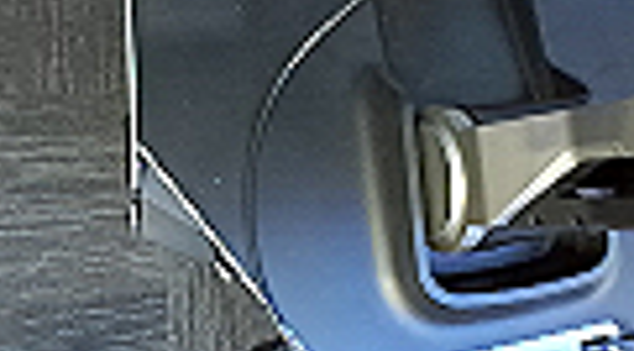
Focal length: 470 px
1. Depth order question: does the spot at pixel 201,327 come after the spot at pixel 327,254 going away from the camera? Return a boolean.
True
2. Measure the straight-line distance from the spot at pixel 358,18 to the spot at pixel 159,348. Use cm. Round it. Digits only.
50
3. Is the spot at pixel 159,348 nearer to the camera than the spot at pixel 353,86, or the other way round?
spot at pixel 353,86
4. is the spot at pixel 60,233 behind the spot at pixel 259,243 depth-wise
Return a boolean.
True
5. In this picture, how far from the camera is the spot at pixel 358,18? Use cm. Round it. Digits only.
45
